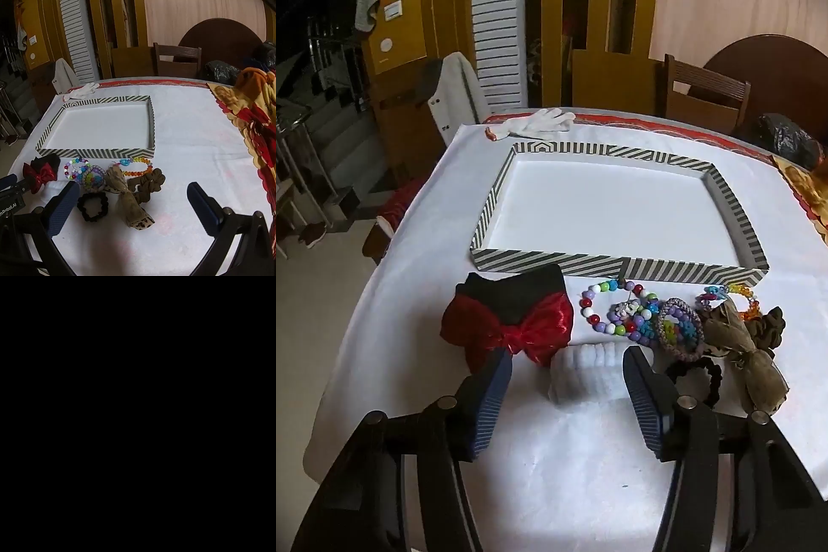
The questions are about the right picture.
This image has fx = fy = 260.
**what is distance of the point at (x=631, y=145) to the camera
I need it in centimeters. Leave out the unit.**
44

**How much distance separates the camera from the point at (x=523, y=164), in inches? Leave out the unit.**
15

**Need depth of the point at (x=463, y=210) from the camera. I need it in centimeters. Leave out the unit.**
33

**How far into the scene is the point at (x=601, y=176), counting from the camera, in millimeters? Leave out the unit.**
360

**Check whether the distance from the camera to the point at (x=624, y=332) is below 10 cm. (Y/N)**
N

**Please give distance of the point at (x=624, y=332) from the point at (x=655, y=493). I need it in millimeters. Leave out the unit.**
146

